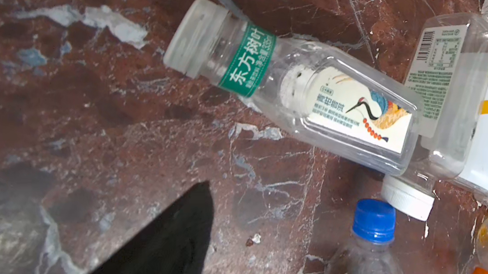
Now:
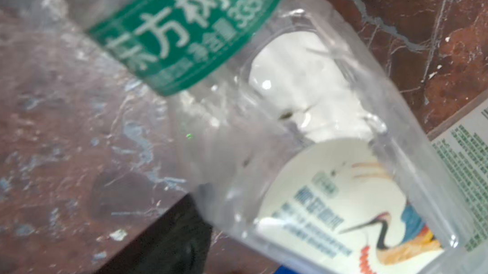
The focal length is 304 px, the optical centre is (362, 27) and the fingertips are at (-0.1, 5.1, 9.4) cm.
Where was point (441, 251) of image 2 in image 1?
[410, 115]
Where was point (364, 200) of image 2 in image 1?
[347, 93]
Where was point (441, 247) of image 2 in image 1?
[408, 112]
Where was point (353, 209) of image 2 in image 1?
[345, 98]
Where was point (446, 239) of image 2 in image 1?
[408, 107]
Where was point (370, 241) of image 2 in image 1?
[365, 115]
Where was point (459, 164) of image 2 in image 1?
[418, 89]
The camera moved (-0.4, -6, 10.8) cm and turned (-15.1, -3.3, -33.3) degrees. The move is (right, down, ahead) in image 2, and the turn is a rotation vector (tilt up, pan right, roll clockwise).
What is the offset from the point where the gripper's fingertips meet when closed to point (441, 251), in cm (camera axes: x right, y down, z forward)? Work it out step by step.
Same point in image 1: (410, 115)
Lens distortion: small
With the camera's turn undone = (410, 115) rotated by (15.1, 3.3, 33.3) degrees = (393, 53)
Shift in y = 53 - 251 = -198 px
Pixels from centre = 53 - 27 = 26 px
Depth = (focal length * move down - pixels from centre * move ahead) / shift = (304 * (-6) - 26 * 10.8) / (-198) = (-1824 - 280.8) / (-198) = -2104.8 / (-198) = 10.6 cm
Right of the camera ≈ 2.8 cm
Down from the camera ≈ 7.3 cm
Offset = (right, down, depth) - fingertips = (2.8, 7.3, 10.6) - (-0.1, 5.1, 9.4) = (2.9, 2.2, 1.2) cm
Between the fingers? no
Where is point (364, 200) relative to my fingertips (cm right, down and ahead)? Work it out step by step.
Same point in image 1: (347, 93)
Lens distortion: small
With the camera's turn undone = (347, 93) rotated by (15.1, 3.3, 33.3) degrees = (353, 2)
Shift in y = 2 - 200 = -198 px
Pixels from centre = 2 - 27 = -25 px
Depth = (focal length * move down - pixels from centre * move ahead) / shift = (304 * (-6) - (-25) * 10.8) / (-198) = (-1824 - (-270)) / (-198) = -1554 / (-198) = 7.8 cm
Right of the camera ≈ 0.1 cm
Down from the camera ≈ 4.2 cm
Offset = (right, down, depth) - fingertips = (0.1, 4.2, 7.8) - (-0.1, 5.1, 9.4) = (0.2, -0.9, -1.6) cm
Between the fingers? maybe
